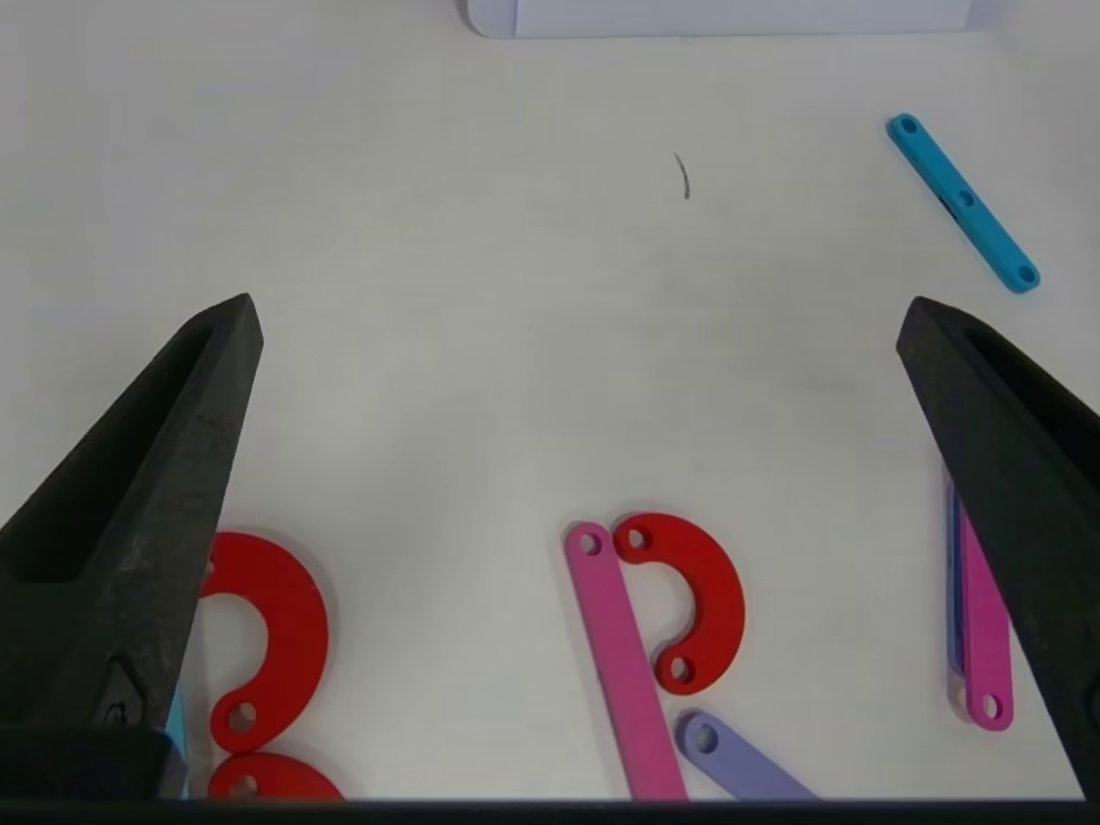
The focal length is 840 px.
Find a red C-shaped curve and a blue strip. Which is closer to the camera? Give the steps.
Red C-shaped curve: pixel (257, 570), depth ≈ 28.4 cm
Blue strip: pixel (1016, 270), depth ≈ 43.1 cm
Compare the depths: 28.4 < 43.1
Closer to the camera: red C-shaped curve
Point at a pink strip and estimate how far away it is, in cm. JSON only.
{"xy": [591, 551], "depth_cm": 32.3}
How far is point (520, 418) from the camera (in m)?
0.339
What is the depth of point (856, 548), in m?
0.354
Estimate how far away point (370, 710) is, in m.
0.283
